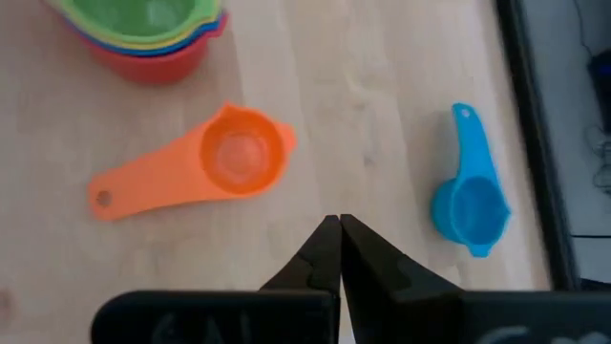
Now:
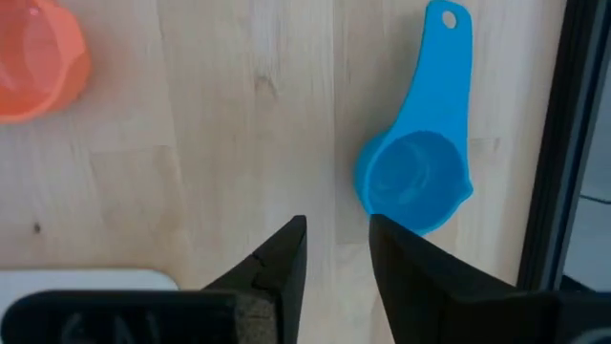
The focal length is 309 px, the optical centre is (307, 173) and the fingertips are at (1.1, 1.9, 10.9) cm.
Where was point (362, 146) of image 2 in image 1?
[430, 195]
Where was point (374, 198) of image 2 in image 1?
[458, 226]
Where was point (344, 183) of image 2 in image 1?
[425, 222]
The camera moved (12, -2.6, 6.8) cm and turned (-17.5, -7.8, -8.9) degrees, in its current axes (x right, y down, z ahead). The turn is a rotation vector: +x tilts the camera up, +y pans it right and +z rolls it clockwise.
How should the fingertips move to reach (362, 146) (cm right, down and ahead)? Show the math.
Same point in image 1: (430, 195)
Lens distortion: small
With the camera's turn undone = (430, 195) rotated by (17.5, 7.8, 8.9) degrees = (487, 122)
Shift in x = 487 - 362 = 125 px
Pixels from centre = 487 - 307 = 180 px
Depth = (focal length · move right - pixels from centre · move ahead) / shift = (309 · 12 - 180 · 6.8) / 125 = (3708 - 1224) / 125 = 2484 / 125 = 19.9 cm
Right of the camera = (x - centre x) · depth / focal length = (362 - 307) · 19.9 / 309 = 3.5 cm
Down from the camera = (y - centre y) · depth / focal length = (146 - 173) · 19.9 / 309 = -1.7 cm
From the fingertips = (right, down, depth) - fingertips = (3.5, -1.7, 19.9) - (1.1, 1.9, 10.9) = (2.4, -3.6, 9.0) cm
Would closing now pinch that exact spot? no
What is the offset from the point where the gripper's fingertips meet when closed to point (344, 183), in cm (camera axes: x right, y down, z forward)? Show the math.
Same point in image 1: (425, 222)
Lens distortion: small
With the camera's turn undone = (425, 222) rotated by (17.5, 7.8, 8.9) degrees = (472, 149)
Shift in x = 472 - 344 = 128 px
Pixels from centre = 472 - 307 = 165 px
Depth = (focal length · move right - pixels from centre · move ahead) / shift = (309 · 12 - 165 · 6.8) / 128 = (3708 - 1122) / 128 = 2586 / 128 = 20.2 cm
Right of the camera = (x - centre x) · depth / focal length = (344 - 307) · 20.2 / 309 = 2.4 cm
Down from the camera = (y - centre y) · depth / focal length = (183 - 173) · 20.2 / 309 = 0.7 cm
From the fingertips = (right, down, depth) - fingertips = (2.4, 0.7, 20.2) - (1.1, 1.9, 10.9) = (1.3, -1.2, 9.3) cm
Would closing now pinch that exact spot? no
